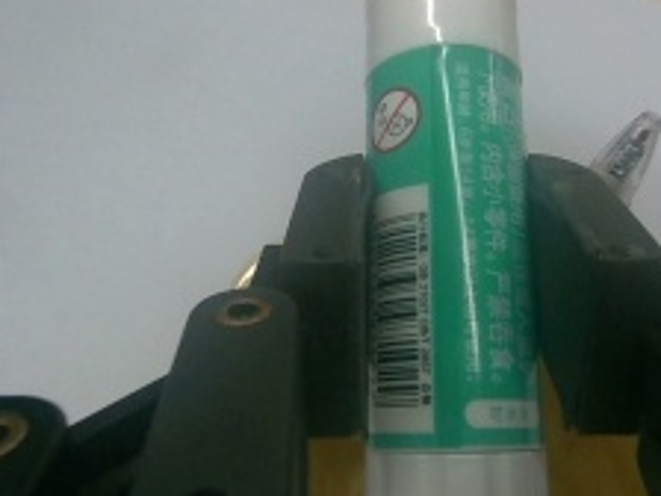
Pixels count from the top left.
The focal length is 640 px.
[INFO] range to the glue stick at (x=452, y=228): 9.3 centimeters
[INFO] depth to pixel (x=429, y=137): 9.8 centimeters
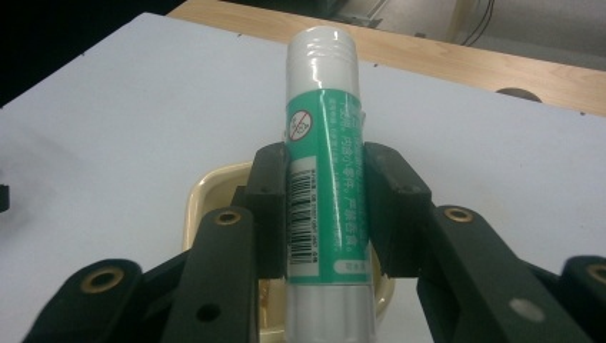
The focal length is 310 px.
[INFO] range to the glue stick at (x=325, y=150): 9.7 centimeters
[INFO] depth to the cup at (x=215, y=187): 15.2 centimeters
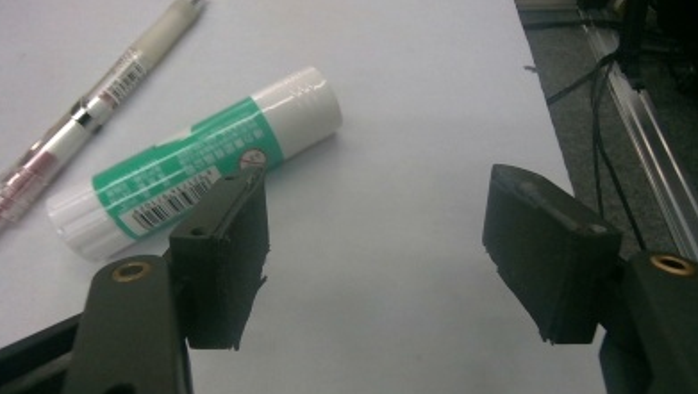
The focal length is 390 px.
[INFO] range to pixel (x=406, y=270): 12.9 centimeters
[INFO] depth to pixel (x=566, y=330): 7.6 centimeters
